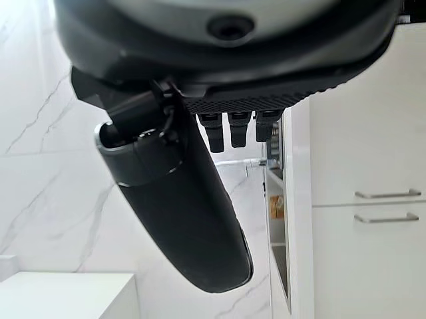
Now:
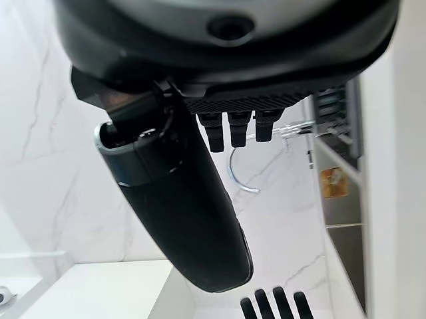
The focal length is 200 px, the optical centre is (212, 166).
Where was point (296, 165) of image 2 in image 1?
[253, 192]
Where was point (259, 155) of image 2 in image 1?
[227, 180]
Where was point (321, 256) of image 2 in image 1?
[267, 277]
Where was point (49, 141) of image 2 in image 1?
[40, 141]
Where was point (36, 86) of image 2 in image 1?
[46, 93]
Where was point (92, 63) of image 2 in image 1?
on the gripper
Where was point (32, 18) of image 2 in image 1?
hidden
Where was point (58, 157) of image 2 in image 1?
[43, 156]
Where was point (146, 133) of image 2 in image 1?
on the gripper
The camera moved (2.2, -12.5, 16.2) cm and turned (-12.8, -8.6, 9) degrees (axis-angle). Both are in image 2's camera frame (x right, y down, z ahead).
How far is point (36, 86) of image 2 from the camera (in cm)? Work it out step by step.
Same point in image 1: (46, 93)
Lens distortion: small
Without the rotation = (46, 93) rotated by (12.8, 8.6, -9) degrees = (67, 75)
Disparity in x = 67 - 36 = 31 px
Pixels from centre = 67 - 212 = -145 px
Depth = (focal length * move right - pixels from centre * move ahead) / disparity = (200 * 2.2 - (-145) * 16.2) / 31 = (440 - (-2349)) / 31 = 2789 / 31 = 90.0 cm
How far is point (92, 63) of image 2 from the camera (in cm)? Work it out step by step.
Same point in image 1: it moves with the camera, so can't triangulate
Depth ~ 4.8 cm
